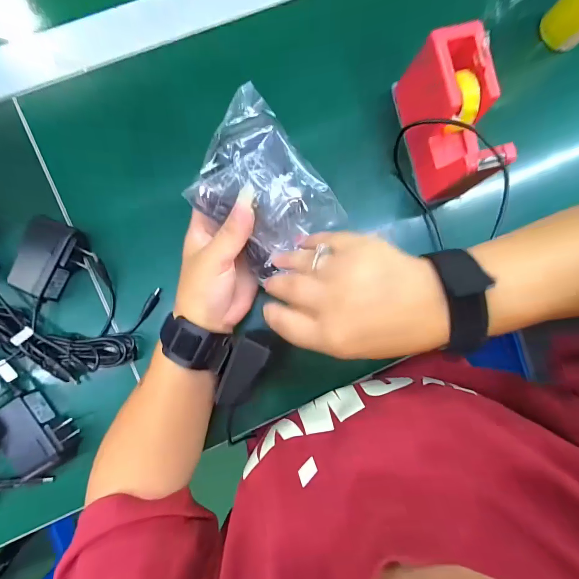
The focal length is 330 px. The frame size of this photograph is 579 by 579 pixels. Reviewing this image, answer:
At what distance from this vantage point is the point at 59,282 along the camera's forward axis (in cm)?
30.9

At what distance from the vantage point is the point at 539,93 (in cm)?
139.9

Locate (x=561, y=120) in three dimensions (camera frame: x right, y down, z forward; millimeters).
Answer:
(1036, -637, 1339)

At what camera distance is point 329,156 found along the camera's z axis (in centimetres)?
37.8

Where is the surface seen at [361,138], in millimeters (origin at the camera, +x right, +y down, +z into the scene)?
(77, -162, 372)

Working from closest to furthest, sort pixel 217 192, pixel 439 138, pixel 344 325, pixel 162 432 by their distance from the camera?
pixel 344 325 < pixel 217 192 < pixel 162 432 < pixel 439 138

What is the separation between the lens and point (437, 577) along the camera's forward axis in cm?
7.8

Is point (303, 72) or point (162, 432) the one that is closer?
point (162, 432)

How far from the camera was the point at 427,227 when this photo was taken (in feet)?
1.222

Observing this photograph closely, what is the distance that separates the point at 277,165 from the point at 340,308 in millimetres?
116

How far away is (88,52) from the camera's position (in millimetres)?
357

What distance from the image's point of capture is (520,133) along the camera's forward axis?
1.525 m

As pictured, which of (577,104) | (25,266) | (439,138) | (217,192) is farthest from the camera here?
(577,104)

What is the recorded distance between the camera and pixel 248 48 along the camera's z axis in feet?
1.174

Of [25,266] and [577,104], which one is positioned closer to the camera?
[25,266]

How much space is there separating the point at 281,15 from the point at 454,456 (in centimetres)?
42.2

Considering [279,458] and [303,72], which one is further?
[303,72]

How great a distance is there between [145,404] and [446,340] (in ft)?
0.746

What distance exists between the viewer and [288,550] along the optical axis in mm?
178

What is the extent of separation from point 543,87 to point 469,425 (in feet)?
5.556

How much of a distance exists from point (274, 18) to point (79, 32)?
19.9 centimetres

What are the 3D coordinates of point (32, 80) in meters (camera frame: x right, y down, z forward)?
(-0.271, -0.218, 0.352)

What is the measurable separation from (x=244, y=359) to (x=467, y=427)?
16.2cm
